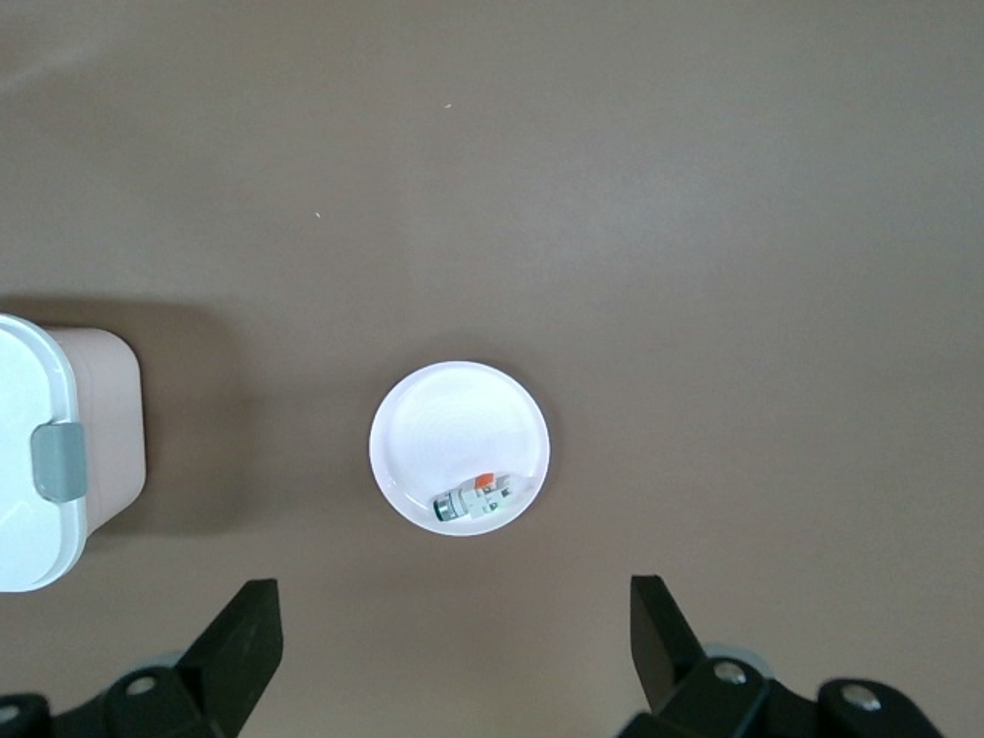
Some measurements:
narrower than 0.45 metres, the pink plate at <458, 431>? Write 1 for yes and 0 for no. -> 1
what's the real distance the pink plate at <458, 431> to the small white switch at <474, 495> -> roughly 0.067 metres
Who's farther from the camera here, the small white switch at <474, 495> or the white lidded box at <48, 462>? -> the small white switch
